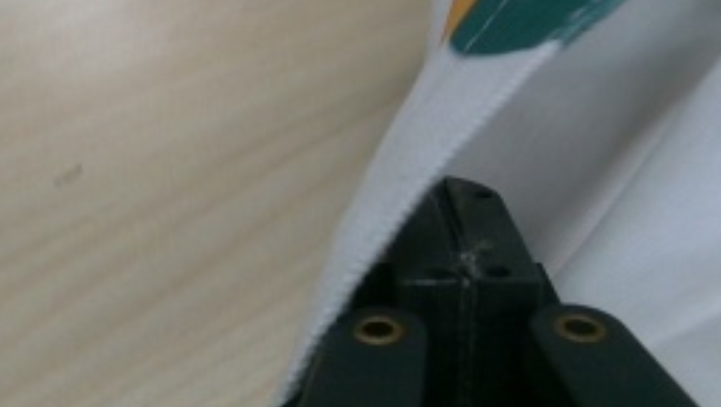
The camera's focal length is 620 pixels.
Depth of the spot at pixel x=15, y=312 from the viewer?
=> 18.6 cm
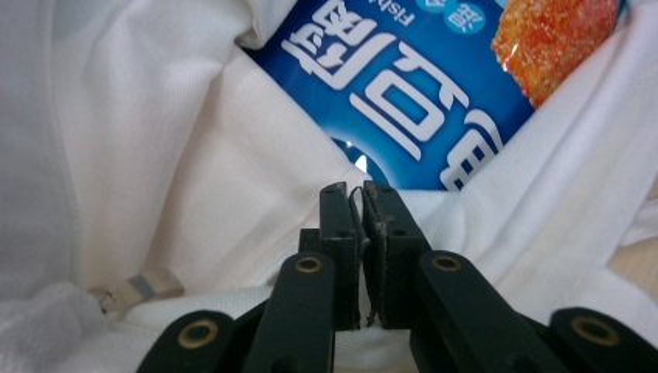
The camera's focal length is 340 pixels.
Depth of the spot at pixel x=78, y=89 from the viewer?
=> 10.5 cm
